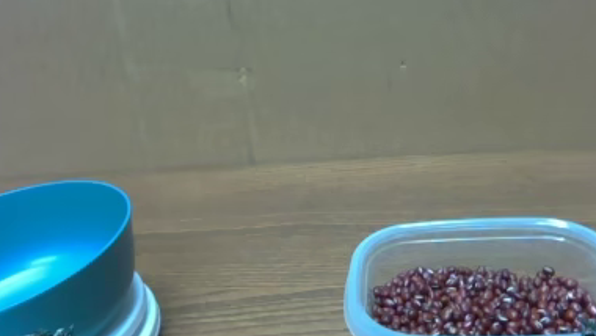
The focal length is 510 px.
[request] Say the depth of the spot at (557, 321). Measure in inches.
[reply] 11.2 inches
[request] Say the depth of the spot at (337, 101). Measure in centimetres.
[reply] 60.9 centimetres
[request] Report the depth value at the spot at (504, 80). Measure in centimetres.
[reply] 56.7 centimetres
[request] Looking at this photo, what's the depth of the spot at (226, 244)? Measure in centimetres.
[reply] 49.2 centimetres
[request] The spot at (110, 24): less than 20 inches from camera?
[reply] no
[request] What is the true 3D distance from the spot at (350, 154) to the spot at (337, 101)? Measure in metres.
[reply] 0.070 metres
